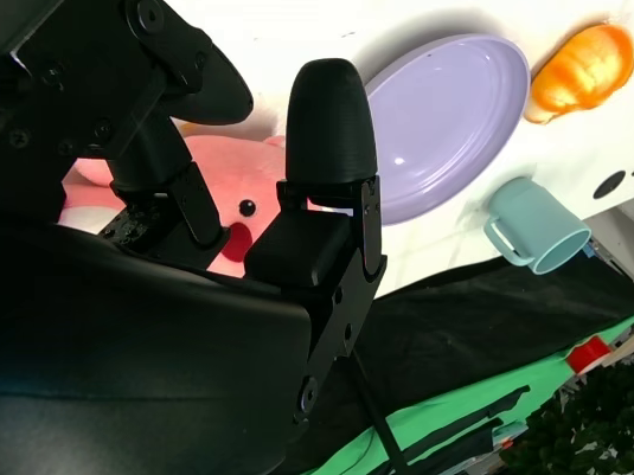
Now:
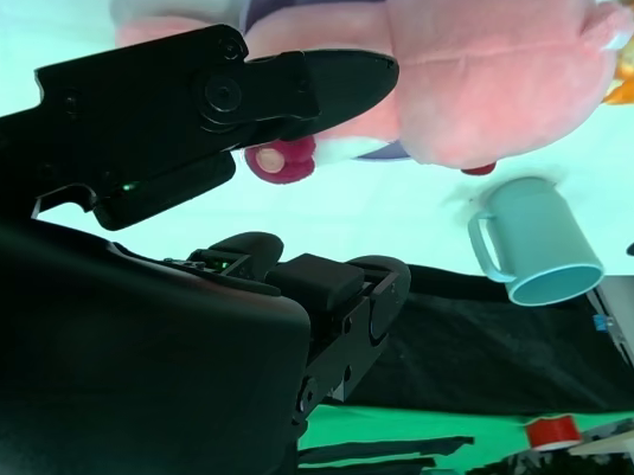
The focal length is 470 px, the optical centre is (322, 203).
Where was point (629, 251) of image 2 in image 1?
[595, 196]
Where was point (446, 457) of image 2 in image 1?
[509, 412]
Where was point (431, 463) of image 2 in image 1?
[499, 422]
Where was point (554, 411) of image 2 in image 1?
[582, 337]
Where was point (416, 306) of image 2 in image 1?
[442, 297]
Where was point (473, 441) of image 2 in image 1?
[529, 388]
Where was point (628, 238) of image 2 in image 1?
[592, 189]
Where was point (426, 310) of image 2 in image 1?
[452, 297]
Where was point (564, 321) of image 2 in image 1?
hidden
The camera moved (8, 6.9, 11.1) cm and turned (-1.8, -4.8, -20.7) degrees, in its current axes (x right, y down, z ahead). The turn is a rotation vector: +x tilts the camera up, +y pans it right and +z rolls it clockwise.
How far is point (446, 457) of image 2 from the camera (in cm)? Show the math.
In image 1: (509, 412)
Lens distortion: small
With the camera's turn undone = (509, 412) rotated by (1.8, 4.8, 20.7) degrees = (466, 461)
Parallax in x = 466 - 446 = 20 px
Pixels from centre = 466 - 322 = 144 px
Depth = (focal length × move right - pixels from centre × move ahead) / parallax = (470 × 8 - 144 × 11.1) / 20 = (3760 - 1598.4) / 20 = 2161.6 / 20 = 108.1 cm
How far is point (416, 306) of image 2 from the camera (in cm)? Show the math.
In image 1: (442, 297)
Lens distortion: small
With the camera's turn undone = (442, 297) rotated by (1.8, 4.8, 20.7) degrees = (444, 328)
Parallax in x = 444 - 416 = 28 px
Pixels from centre = 444 - 322 = 122 px
Depth = (focal length × move right - pixels from centre × move ahead) / parallax = (470 × 8 - 122 × 11.1) / 28 = (3760 - 1354.2) / 28 = 2405.8 / 28 = 85.9 cm
